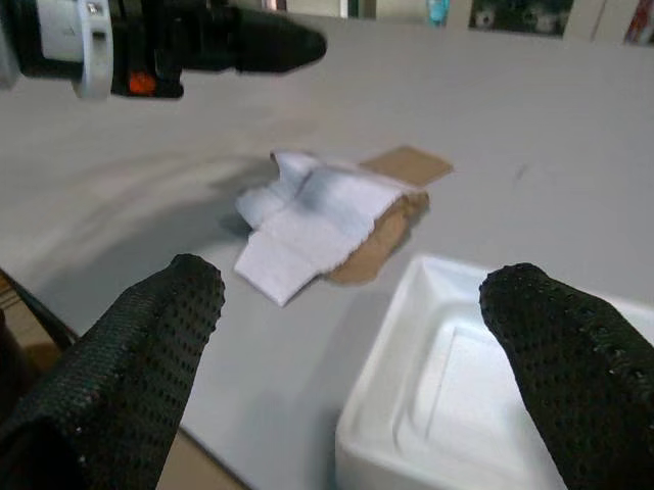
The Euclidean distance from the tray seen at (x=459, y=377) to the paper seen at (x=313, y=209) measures 13 cm.
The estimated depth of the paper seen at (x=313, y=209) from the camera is 26 cm.
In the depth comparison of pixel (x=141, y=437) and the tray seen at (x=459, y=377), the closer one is pixel (x=141, y=437).
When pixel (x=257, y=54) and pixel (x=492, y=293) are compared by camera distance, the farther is pixel (x=257, y=54).
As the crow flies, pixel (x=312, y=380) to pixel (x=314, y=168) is 14 cm.
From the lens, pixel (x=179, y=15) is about 19 cm away.
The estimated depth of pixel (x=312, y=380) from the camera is 18 cm.
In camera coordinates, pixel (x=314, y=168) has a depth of 28 cm.
